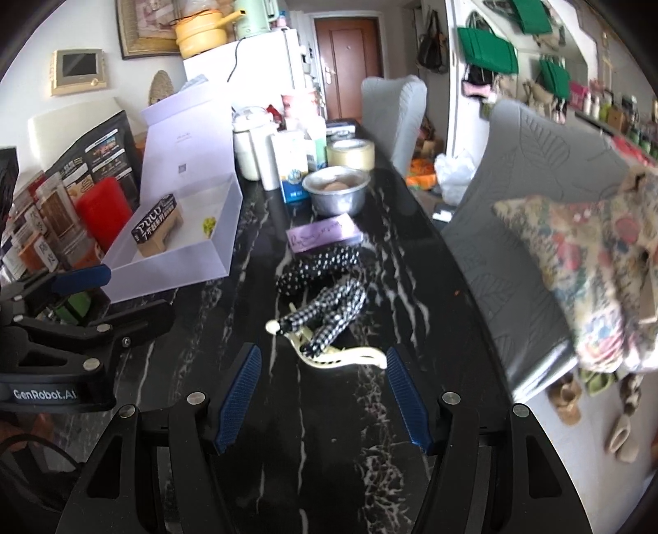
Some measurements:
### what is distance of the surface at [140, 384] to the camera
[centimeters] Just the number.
20.7

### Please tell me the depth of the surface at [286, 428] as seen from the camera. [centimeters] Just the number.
17.8

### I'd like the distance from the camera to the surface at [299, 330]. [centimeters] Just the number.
21.2

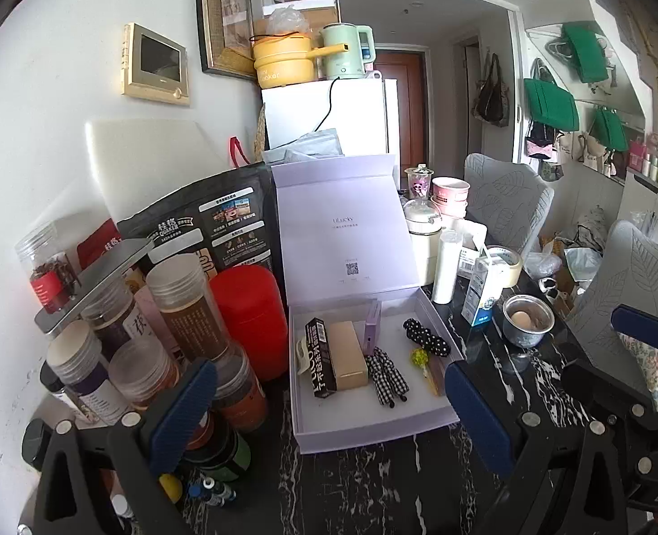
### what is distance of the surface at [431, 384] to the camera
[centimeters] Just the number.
34.2

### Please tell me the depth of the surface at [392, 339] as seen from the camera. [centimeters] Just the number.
42.8

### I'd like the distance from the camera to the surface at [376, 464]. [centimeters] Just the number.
26.3

